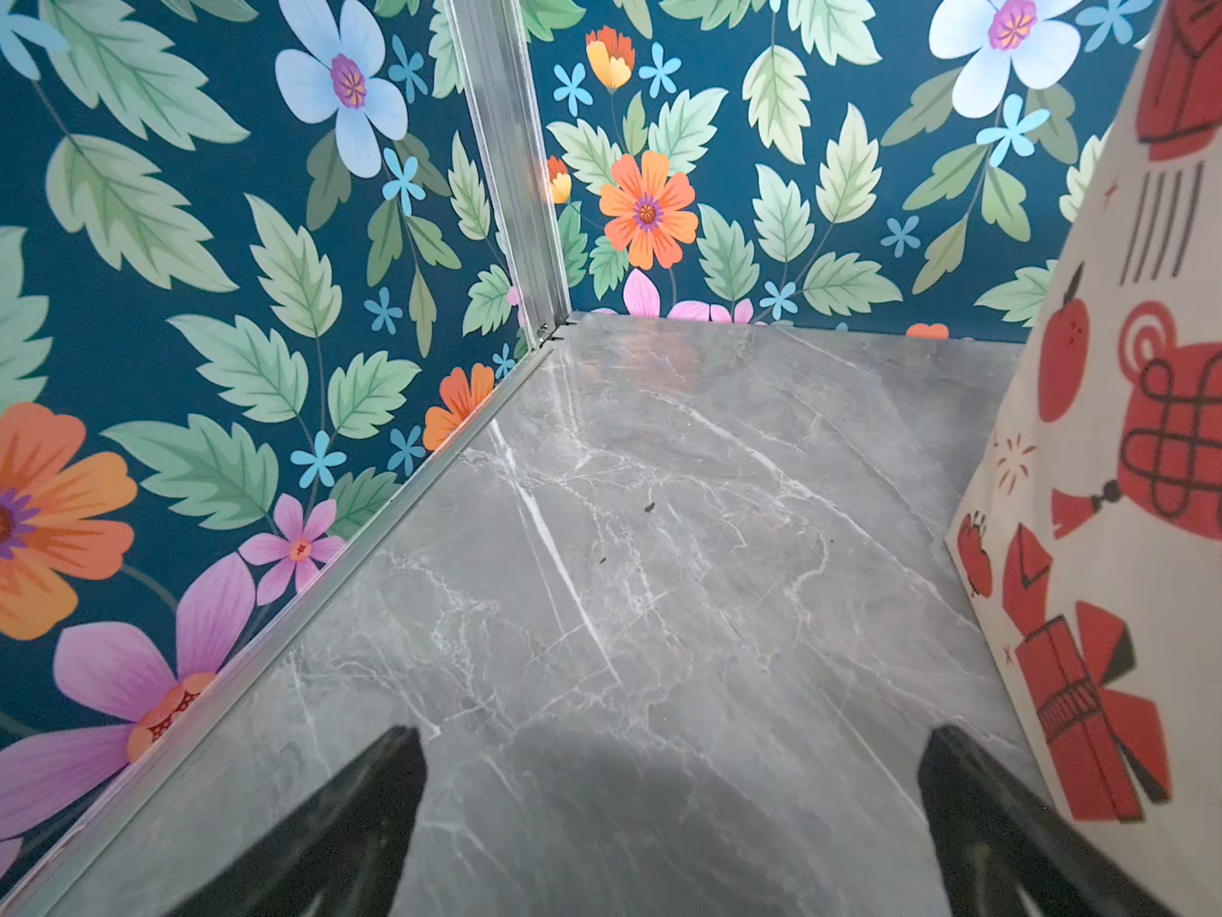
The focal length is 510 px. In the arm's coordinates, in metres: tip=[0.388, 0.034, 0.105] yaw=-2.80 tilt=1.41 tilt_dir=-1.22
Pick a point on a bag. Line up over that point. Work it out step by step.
Bag: pixel (1210, 476)
Spot straight below the gripper: below the image
Gap right in the image ≈ 0.108 m
Gap up in the image ≈ 0.033 m
Image right, in the arm's axes = (cos(yaw), sin(yaw)) = (cos(-2.80), sin(-2.80)) = (-0.942, -0.335)
Image up, in the arm's axes = (-sin(yaw), cos(yaw)) = (0.335, -0.942)
Move = gap right × image right + gap up × image up = 0.108 × (-0.942, -0.335) + 0.033 × (0.335, -0.942) = (-0.091, -0.067) m
Goal = tip + move = (0.388, 0.034) + (-0.091, -0.067) = (0.297, -0.033) m
Length of the move = √((-0.091)² + (-0.067)²) = 0.113 m
Lined up before the move (within 0.02 m)? 0.113 ≥ 0.02, so no
